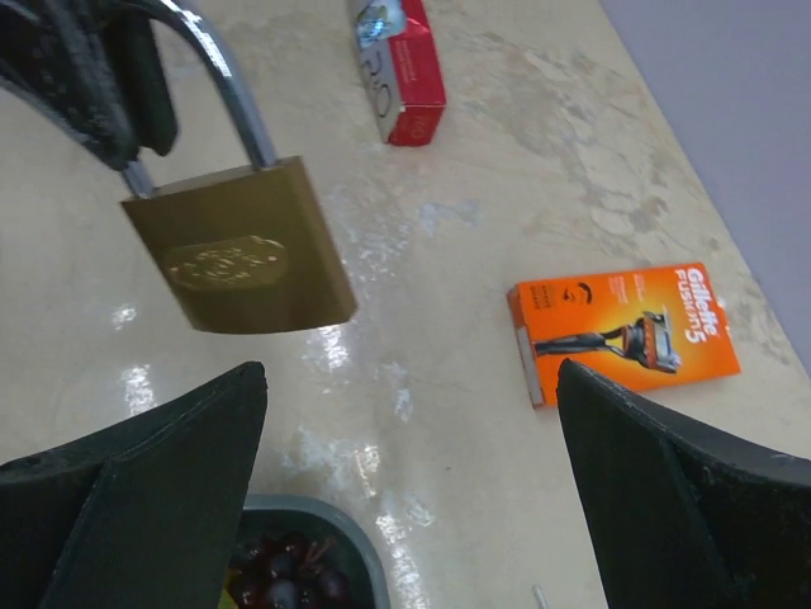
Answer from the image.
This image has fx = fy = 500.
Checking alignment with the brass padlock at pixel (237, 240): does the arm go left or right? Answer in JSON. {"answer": "left"}
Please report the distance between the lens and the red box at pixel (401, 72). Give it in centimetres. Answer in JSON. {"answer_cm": 41.3}
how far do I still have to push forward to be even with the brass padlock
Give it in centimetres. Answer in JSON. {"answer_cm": 2.9}
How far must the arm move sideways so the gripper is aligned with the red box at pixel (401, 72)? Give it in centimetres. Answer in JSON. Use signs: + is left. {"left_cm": 1.1}
